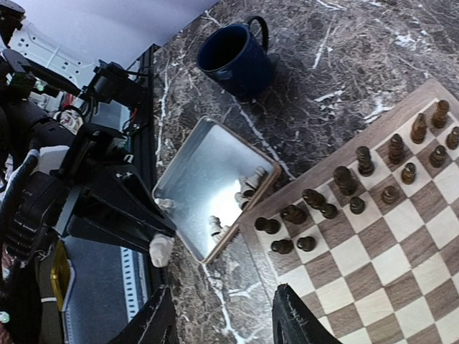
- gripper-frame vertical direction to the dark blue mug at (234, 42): Up.
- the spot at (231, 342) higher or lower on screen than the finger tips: Lower.
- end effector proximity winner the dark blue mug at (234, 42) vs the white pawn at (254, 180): The white pawn.
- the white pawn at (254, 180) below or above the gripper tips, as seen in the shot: Above.
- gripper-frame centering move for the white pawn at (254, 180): 38 mm to the right / 53 mm down.
